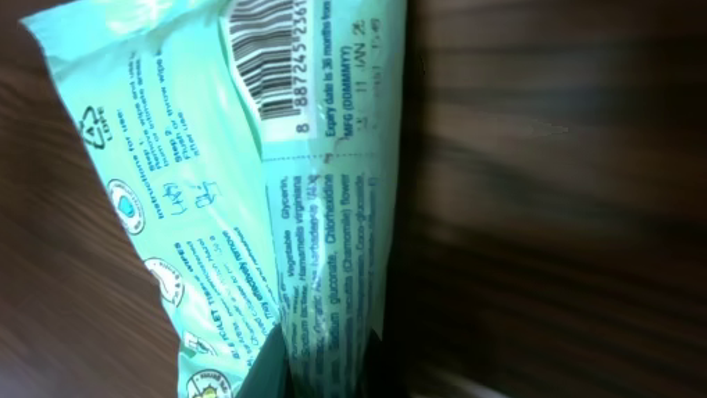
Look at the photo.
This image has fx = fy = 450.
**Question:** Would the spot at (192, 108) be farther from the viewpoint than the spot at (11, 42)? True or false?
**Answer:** false

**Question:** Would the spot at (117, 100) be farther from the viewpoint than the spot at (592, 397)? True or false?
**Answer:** true

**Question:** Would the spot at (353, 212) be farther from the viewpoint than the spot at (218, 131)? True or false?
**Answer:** false

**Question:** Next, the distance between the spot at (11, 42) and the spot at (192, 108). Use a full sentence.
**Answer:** The spot at (11, 42) and the spot at (192, 108) sit about 11.4 centimeters from each other.

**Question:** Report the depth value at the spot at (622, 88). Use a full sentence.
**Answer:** From where the picture was taken, the spot at (622, 88) is about 7.0 centimeters away.

